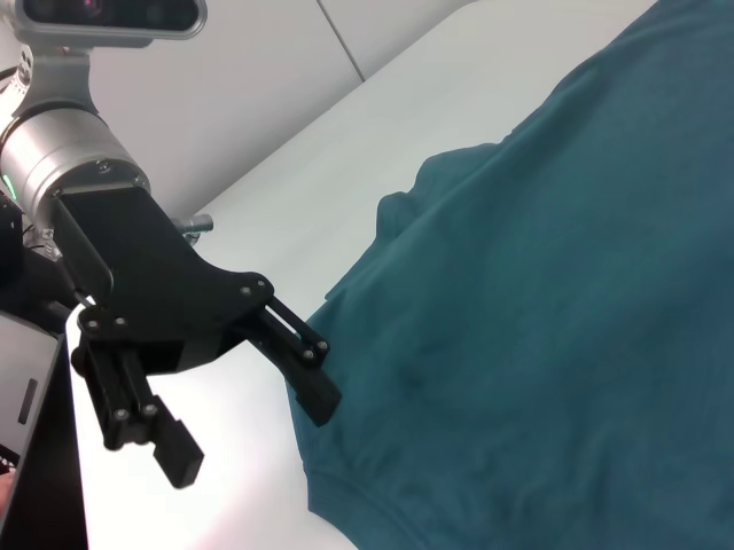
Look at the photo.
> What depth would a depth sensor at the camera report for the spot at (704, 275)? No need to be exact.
approximately 15 inches
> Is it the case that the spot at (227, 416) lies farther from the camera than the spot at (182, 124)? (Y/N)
N
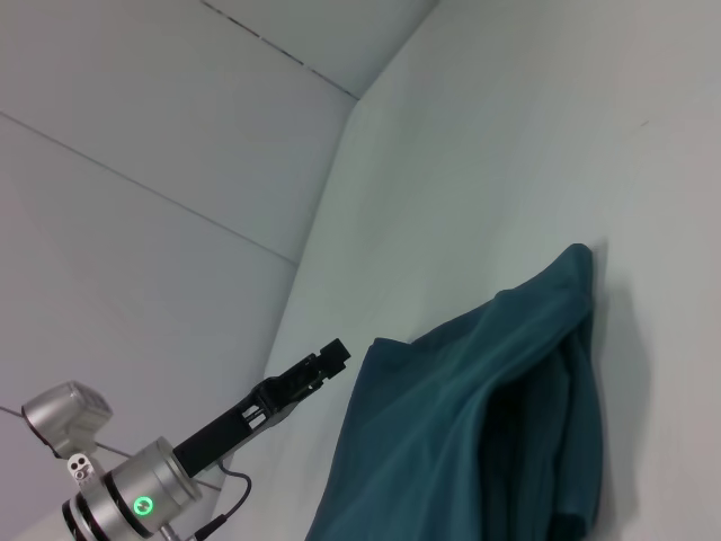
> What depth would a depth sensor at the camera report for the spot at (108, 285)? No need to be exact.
approximately 38 inches
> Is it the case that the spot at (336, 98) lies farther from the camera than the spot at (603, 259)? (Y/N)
Y
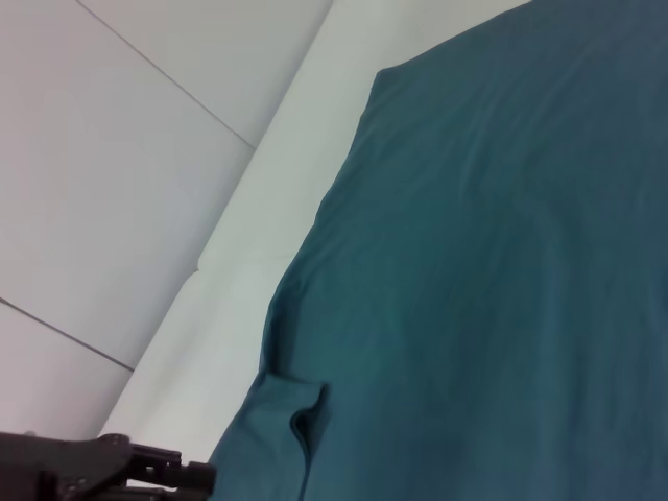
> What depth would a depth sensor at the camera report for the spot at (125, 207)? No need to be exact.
approximately 34 inches
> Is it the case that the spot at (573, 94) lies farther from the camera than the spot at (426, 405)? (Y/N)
Y
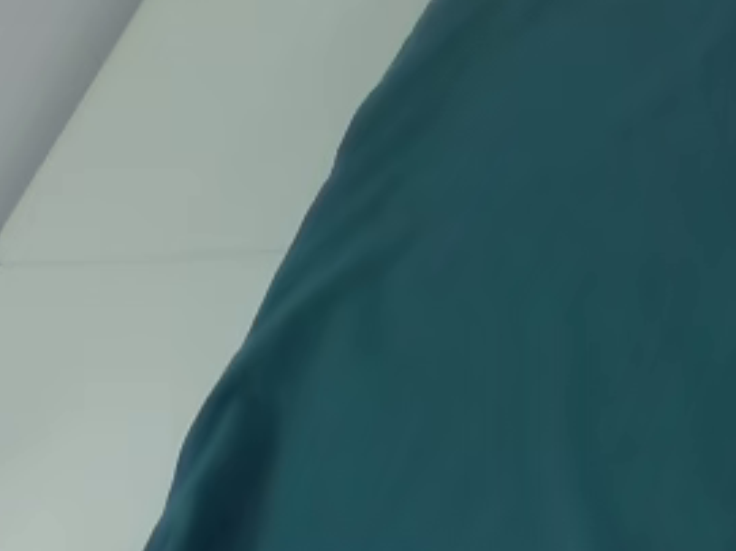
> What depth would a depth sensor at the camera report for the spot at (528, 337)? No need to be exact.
approximately 21 inches
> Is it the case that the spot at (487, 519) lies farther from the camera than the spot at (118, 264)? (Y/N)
N
